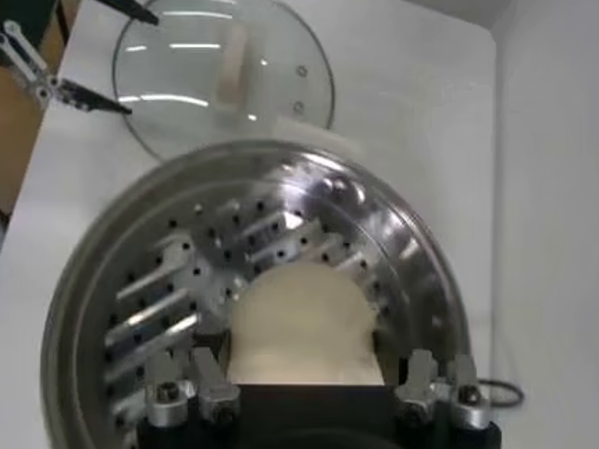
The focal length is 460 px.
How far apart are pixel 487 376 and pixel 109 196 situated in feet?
1.673

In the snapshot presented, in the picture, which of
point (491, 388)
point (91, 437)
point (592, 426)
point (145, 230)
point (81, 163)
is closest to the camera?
point (91, 437)

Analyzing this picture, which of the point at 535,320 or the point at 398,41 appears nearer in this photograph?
the point at 535,320

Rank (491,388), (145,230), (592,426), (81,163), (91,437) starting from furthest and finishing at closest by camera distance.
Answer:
(491,388) > (81,163) > (592,426) > (145,230) > (91,437)

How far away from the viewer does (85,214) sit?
50.1 cm

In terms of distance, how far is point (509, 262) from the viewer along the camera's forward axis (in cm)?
60.7

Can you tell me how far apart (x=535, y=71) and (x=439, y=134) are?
15.4 cm

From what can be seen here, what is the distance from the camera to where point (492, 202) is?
2.119 ft

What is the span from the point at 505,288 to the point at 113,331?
1.597 feet

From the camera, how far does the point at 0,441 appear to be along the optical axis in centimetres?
42.4

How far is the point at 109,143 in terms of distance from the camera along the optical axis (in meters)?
0.527

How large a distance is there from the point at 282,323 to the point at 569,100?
524 mm

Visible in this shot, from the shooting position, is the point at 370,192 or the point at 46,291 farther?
the point at 46,291

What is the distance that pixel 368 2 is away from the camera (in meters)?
0.676

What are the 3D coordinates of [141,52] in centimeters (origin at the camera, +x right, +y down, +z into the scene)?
(-19.8, -21.4, 56.2)

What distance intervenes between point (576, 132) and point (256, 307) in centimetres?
49.7

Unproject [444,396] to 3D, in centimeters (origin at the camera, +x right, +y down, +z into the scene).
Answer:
(5.0, 6.0, 15.9)

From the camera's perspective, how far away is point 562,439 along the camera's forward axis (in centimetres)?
46.4

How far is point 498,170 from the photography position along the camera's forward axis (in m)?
0.661

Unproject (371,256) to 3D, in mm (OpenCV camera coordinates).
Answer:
(64, 28, 406)

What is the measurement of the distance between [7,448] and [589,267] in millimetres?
618

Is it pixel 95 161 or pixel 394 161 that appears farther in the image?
pixel 394 161

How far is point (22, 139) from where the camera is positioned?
3.985 feet
